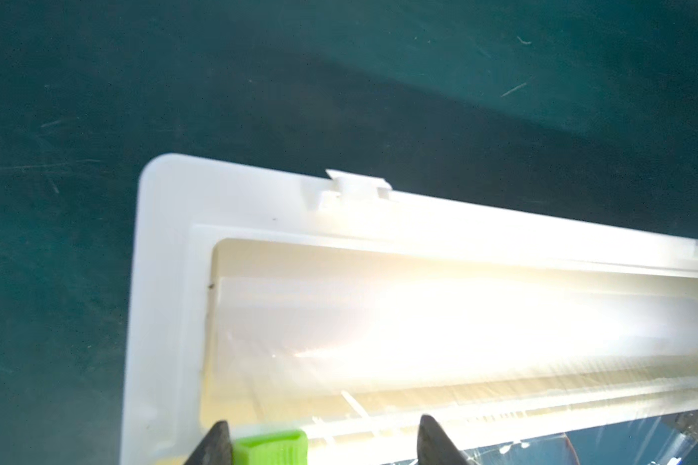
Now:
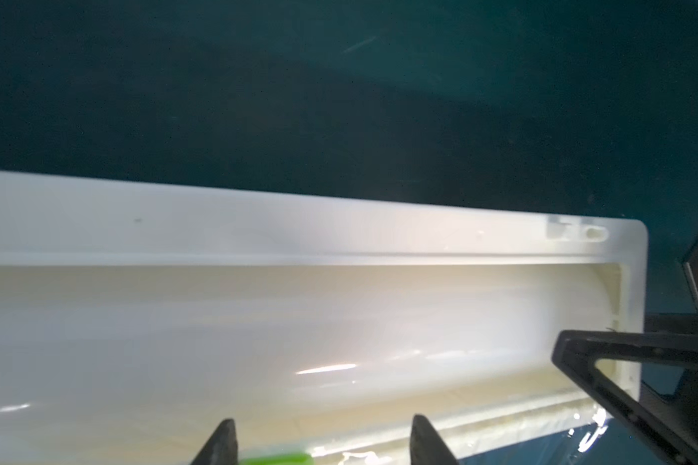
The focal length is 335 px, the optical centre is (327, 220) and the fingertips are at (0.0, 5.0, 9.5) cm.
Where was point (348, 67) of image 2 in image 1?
[504, 107]
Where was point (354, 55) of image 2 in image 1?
[510, 97]
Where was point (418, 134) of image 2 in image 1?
[550, 163]
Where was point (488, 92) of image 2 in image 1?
[603, 129]
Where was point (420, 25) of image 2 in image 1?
[557, 73]
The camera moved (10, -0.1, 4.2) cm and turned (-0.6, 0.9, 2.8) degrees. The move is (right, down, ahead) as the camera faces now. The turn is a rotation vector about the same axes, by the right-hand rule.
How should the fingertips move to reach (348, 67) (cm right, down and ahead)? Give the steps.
Match in image 1: (504, 107)
Lens distortion: small
With the camera's turn undone = (504, 107) rotated by (0.6, -0.9, -2.8) degrees = (492, 96)
Disparity in x = 492 - 348 = 144 px
Pixels from centre = 492 - 327 = 165 px
Depth = (focal length * move right - pixels from centre * move ahead) / disparity = (335 * 10 - 165 * 4.2) / 144 = (3350 - 693) / 144 = 2657 / 144 = 18.5 cm
Right of the camera: about 1.1 cm
Down from the camera: about -7.9 cm
Offset = (right, down, depth) - fingertips = (1.1, -7.9, 18.5) - (0.0, 5.0, 9.5) = (1.1, -12.9, 9.0) cm
Between the fingers? no
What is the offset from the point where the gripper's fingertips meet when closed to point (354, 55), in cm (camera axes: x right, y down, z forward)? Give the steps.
Match in image 1: (510, 97)
Lens distortion: small
With the camera's turn undone = (510, 97) rotated by (0.6, -0.9, -2.8) degrees = (498, 85)
Disparity in x = 498 - 354 = 144 px
Pixels from centre = 498 - 327 = 171 px
Depth = (focal length * move right - pixels from centre * move ahead) / disparity = (335 * 10 - 171 * 4.2) / 144 = (3350 - 718.2) / 144 = 2631.8 / 144 = 18.3 cm
Right of the camera: about 1.5 cm
Down from the camera: about -8.5 cm
Offset = (right, down, depth) - fingertips = (1.5, -8.5, 18.3) - (0.0, 5.0, 9.5) = (1.5, -13.5, 8.8) cm
Between the fingers? no
